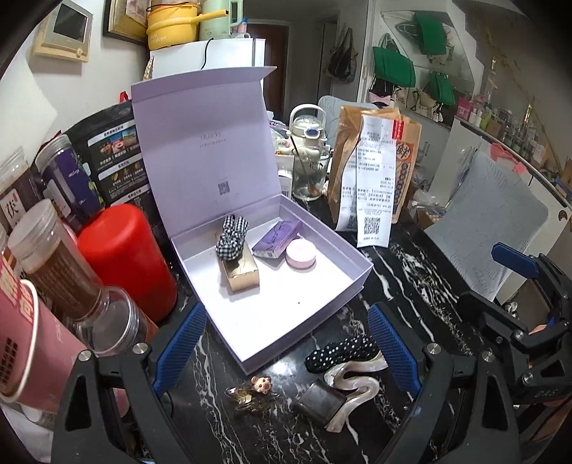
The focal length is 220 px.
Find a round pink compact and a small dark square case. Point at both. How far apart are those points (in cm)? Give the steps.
Round pink compact: at (301, 254), depth ~ 34.8 cm
Small dark square case: at (317, 401), depth ~ 18.3 cm
Difference in the image plane ~ 14.7 cm
Depth difference = 34.8 - 18.3 = 16.5 cm
Total distance = sqrt(difference in the image plane**2 + depth difference**2) = sqrt(14.7**2 + 16.5**2) = 22.1 cm
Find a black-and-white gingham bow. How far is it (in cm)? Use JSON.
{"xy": [230, 235], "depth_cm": 31.5}
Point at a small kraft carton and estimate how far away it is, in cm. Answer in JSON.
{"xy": [243, 275], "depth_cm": 29.3}
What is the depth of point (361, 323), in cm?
29.0
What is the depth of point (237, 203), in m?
0.363
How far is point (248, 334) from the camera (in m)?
0.268
